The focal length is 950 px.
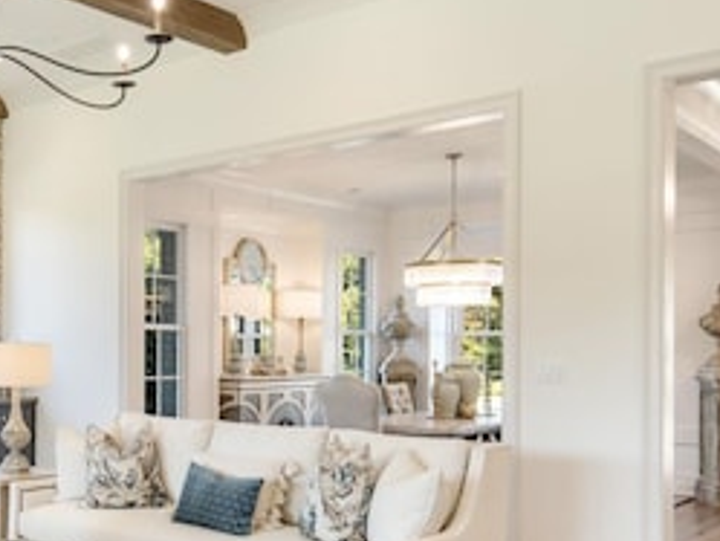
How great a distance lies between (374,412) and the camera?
7099 millimetres

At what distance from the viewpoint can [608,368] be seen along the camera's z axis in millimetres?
4749

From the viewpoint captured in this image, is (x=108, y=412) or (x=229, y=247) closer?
(x=108, y=412)

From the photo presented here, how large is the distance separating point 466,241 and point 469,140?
2.86m

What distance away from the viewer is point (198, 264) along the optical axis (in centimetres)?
840

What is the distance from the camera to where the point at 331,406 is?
7.26 metres

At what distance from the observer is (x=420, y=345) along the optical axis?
10.9 metres

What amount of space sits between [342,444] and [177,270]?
4592 mm

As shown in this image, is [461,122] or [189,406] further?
[189,406]

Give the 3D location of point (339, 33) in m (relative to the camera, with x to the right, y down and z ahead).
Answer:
(-0.15, -1.33, 5.72)

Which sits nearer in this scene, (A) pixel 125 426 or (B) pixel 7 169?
(A) pixel 125 426

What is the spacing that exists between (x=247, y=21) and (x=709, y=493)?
18.0 feet

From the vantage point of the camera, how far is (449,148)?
8.18 meters

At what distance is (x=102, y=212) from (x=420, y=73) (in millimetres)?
2596

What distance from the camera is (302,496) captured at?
13.6 feet

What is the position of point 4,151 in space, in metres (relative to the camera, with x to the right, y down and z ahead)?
(-2.84, -0.97, 7.42)

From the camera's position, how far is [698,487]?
8.61m

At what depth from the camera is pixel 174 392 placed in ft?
26.6

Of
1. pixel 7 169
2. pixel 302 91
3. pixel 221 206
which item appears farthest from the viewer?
pixel 221 206

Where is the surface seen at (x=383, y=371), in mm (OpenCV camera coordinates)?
(209, 1058, 10012)

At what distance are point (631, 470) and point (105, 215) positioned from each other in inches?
155

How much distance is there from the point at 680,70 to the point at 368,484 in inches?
91.0

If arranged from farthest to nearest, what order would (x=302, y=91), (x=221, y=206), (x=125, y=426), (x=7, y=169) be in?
(x=221, y=206) → (x=7, y=169) → (x=302, y=91) → (x=125, y=426)
